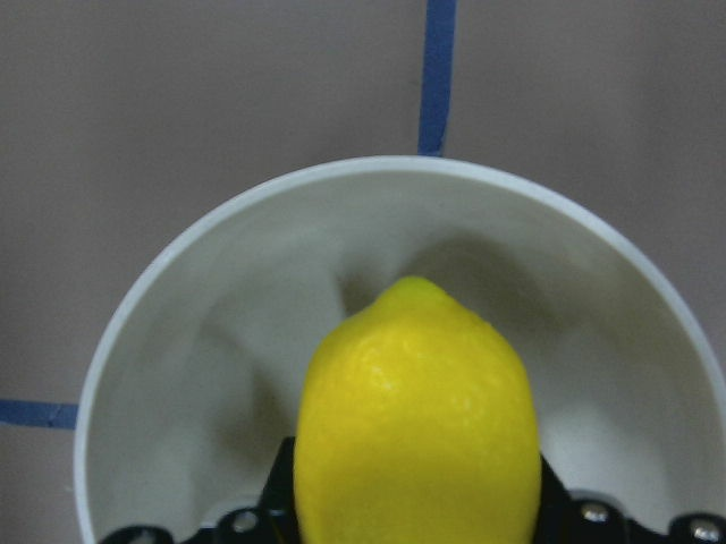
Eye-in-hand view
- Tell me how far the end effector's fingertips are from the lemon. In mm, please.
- 53 mm.
